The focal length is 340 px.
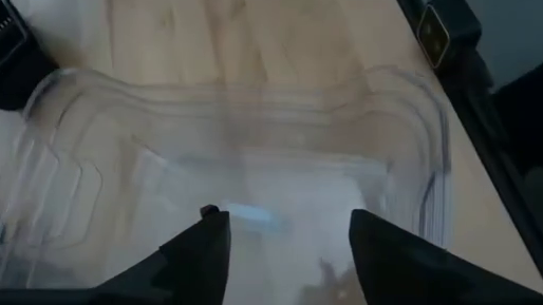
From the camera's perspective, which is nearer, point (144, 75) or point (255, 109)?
point (255, 109)

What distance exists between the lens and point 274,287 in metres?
0.295

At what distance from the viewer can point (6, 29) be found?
47.7 centimetres

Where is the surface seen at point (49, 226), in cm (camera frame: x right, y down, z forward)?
(-25.0, 8.3, 37.4)

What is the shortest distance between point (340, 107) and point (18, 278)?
38.7cm

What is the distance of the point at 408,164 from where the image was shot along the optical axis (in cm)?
30.6

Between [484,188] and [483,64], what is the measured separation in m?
0.116

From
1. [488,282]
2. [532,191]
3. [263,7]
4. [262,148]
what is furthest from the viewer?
[263,7]

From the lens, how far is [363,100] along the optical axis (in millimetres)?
338

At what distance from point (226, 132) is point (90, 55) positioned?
243 mm

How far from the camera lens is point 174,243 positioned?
7.8 cm

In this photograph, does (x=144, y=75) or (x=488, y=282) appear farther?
(x=144, y=75)

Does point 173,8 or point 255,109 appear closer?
point 255,109

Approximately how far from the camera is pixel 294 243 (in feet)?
1.001

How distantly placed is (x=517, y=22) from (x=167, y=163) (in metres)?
0.372

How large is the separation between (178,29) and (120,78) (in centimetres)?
9.5

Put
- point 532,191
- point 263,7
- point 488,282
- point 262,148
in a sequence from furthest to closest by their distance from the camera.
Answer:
point 263,7 > point 262,148 > point 532,191 > point 488,282

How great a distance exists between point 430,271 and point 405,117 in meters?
0.276

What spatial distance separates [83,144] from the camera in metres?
0.405

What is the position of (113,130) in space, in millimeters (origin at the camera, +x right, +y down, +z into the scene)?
(-187, -26, 402)

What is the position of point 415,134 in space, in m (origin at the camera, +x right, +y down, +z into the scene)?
(0.131, -0.016, 0.313)

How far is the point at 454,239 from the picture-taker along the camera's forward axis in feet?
0.903

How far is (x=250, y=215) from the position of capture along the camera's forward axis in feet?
1.061
